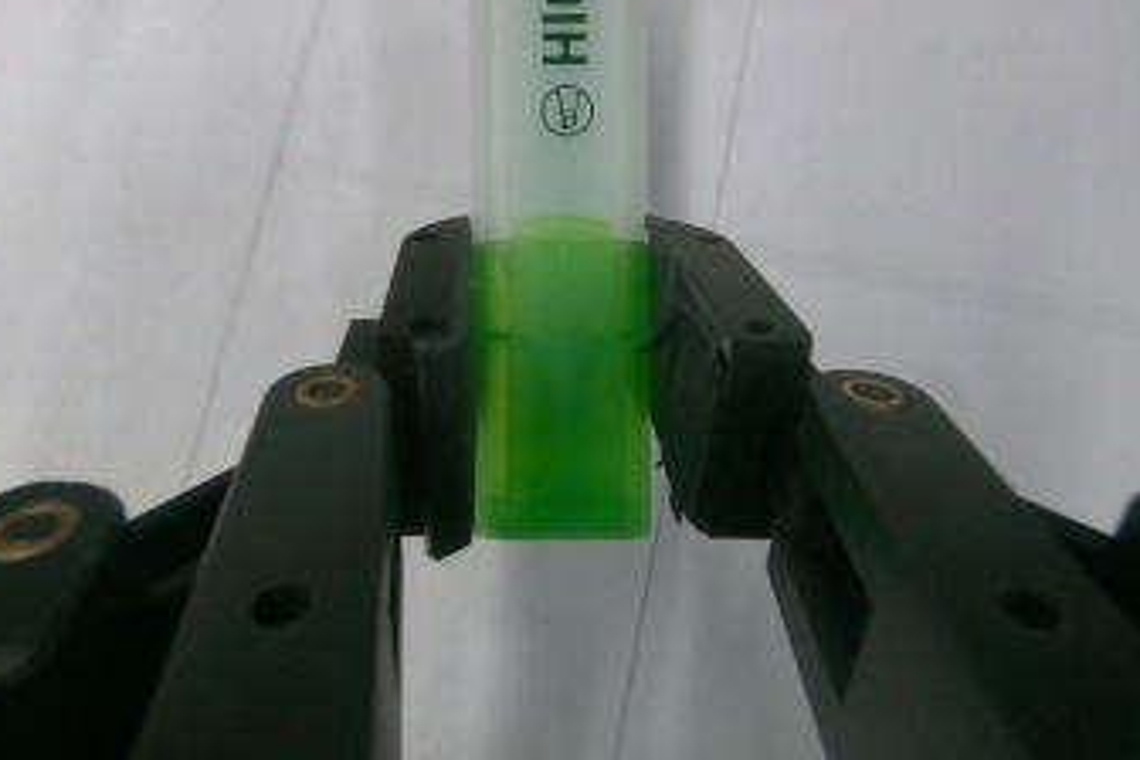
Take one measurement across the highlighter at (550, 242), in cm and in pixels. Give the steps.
True size ≈ 2.2 cm
Opposite edges: (473, 242), (646, 242)
Apparent size = 646 - 473 = 173 px
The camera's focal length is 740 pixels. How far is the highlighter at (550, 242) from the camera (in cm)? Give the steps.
Depth = focal length · true size / apparent size = 740 · 2.2 / 173 = 9.4 cm
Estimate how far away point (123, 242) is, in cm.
15.8
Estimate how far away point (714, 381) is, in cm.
7.8
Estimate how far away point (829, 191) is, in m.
0.14
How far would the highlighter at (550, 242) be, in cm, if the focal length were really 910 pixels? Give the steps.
Depth = focal length · true size / apparent size = 910 · 2.2 / 173 = 11.6 cm
